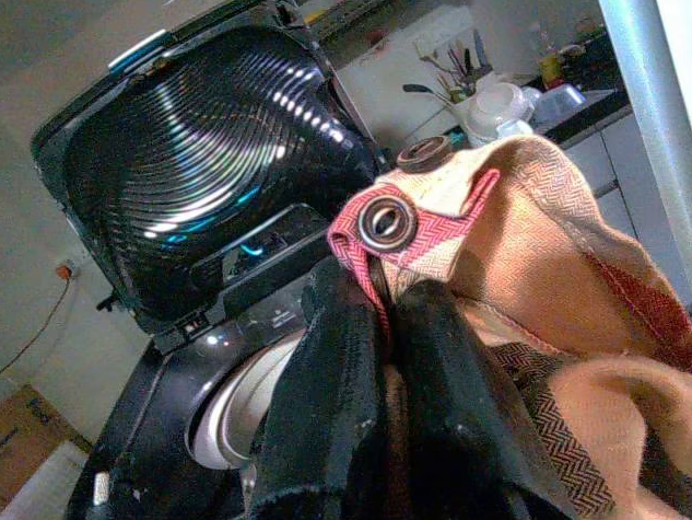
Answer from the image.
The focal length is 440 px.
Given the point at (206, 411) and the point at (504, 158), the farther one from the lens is the point at (206, 411).
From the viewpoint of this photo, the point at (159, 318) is 764 mm away.
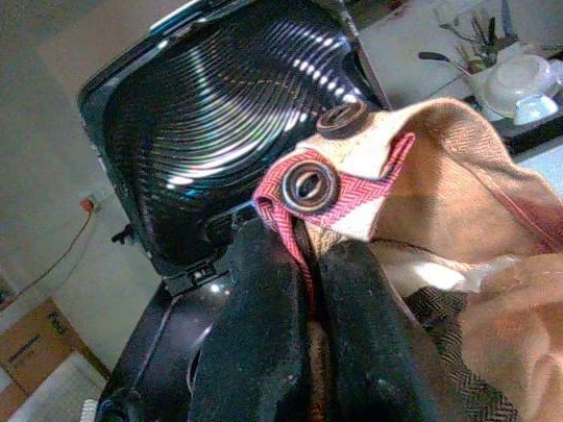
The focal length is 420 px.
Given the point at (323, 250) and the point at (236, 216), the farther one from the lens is the point at (236, 216).
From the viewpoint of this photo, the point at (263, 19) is 663 mm away.
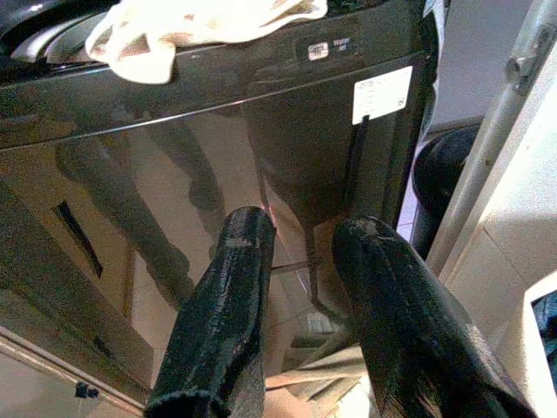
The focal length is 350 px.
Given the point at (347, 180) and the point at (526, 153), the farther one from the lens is the point at (347, 180).
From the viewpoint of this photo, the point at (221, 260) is 71 mm away.
